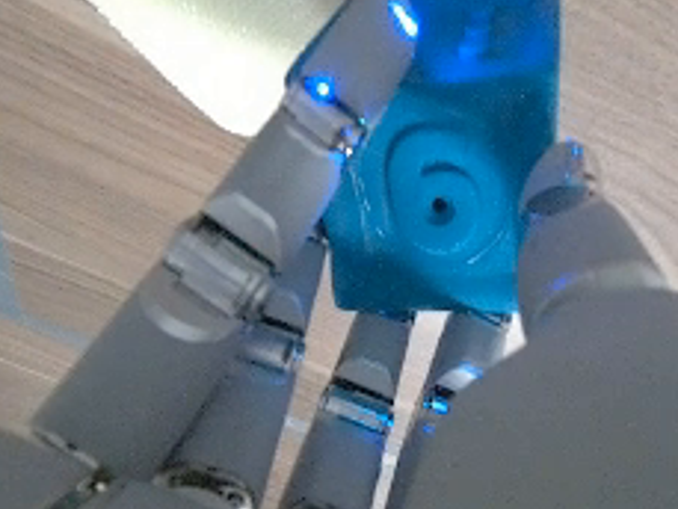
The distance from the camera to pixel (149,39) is 9.8 inches.
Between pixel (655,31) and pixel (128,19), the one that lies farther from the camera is pixel (128,19).
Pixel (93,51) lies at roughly 11.5 inches from the camera.
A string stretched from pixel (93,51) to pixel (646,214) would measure 9.0 inches.
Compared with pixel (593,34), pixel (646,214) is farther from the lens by 1.6 inches.
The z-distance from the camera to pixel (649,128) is 9.1 inches.
